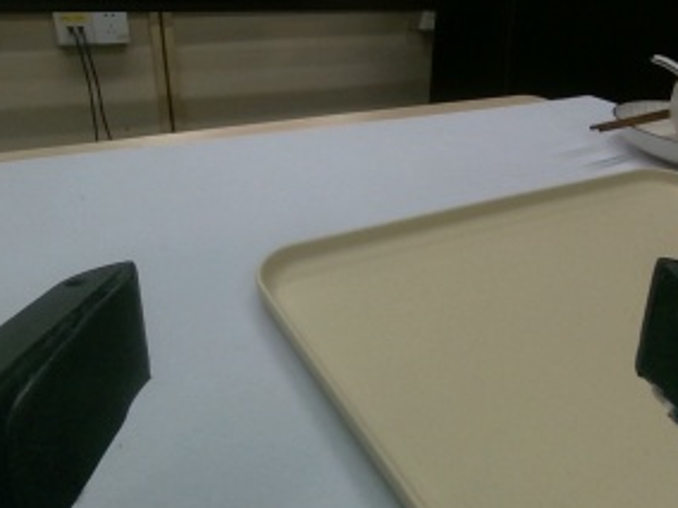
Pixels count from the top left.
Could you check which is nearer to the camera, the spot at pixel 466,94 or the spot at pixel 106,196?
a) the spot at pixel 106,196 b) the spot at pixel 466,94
a
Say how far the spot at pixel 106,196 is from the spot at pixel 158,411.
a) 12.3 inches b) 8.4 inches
b
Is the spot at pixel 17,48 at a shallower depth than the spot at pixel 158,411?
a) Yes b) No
b
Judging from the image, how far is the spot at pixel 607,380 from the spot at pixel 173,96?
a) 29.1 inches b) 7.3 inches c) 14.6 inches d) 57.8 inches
d
